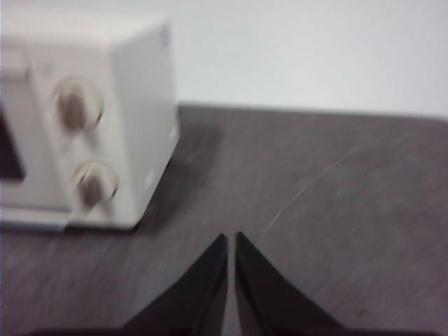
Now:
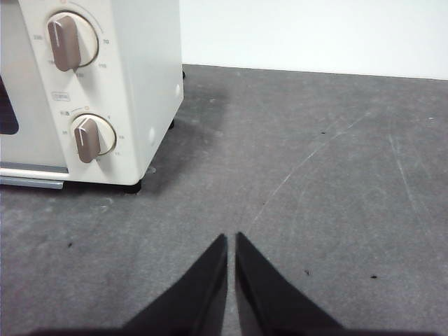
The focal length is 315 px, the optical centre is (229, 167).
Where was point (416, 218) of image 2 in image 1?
[399, 254]
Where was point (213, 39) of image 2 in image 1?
[206, 80]
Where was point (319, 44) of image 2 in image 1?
[306, 85]
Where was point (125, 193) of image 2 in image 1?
[124, 233]
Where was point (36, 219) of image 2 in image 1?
[38, 260]
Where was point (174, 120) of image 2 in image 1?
[170, 161]
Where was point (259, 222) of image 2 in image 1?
hidden
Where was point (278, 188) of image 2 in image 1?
[270, 226]
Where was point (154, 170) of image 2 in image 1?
[152, 210]
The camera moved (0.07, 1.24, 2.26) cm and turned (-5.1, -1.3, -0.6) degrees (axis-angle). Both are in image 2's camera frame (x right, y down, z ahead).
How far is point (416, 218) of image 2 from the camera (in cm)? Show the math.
Match in image 1: (399, 254)
Lens distortion: small
With the camera's turn undone = (399, 254) rotated by (5.1, 1.3, 0.6) degrees = (404, 227)
Parallax in x = 404 - 416 = -12 px
Pixels from centre = 404 - 229 = 175 px
Depth = (focal length * move right - pixels from centre * move ahead) / parallax = (315 * 0.07 - 175 * 2.26) / (-12) = (22.05 - 395.5) / (-12) = -373.45 / (-12) = 31.1 cm
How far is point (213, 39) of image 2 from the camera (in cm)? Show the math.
Match in image 1: (206, 80)
Lens distortion: small
With the camera's turn undone = (206, 80) rotated by (5.1, 1.3, 0.6) degrees = (214, 49)
Parallax in y = 49 - 39 = 10 px
Pixels from centre = 49 - 167 = -118 px
Depth = (focal length * move down - pixels from centre * move ahead) / parallax = (315 * 1.24 - (-118) * 2.26) / 10 = (390.6 - (-266.68)) / 10 = 657.28 / 10 = 65.7 cm
